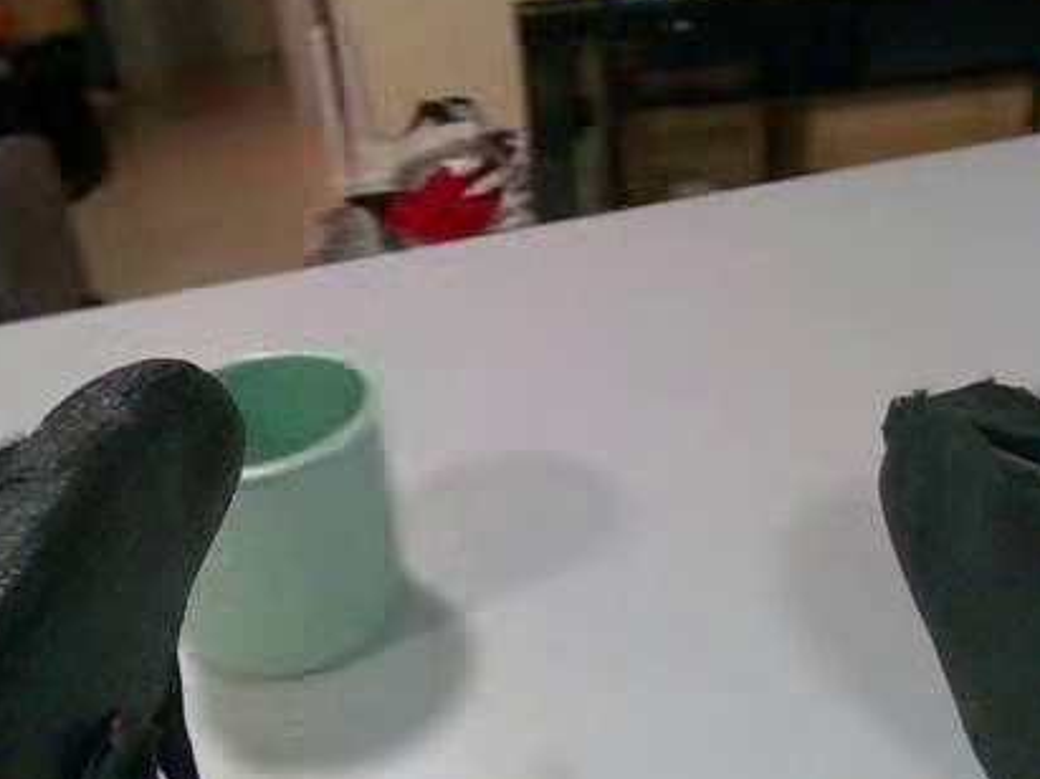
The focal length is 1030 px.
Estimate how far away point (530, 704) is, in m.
0.304
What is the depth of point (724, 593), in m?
0.337
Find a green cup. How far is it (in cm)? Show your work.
Pixel: (294, 588)
Edge pixels: (280, 675), (322, 357)
Apparent size = √((322 − 280)² + (675 − 357)²) = 321 px
Real size ≈ 10.5 cm
Depth = focal length × real size / apparent size = 1030 × 10.5 / 321 = 33.7 cm
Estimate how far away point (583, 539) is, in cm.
37.0
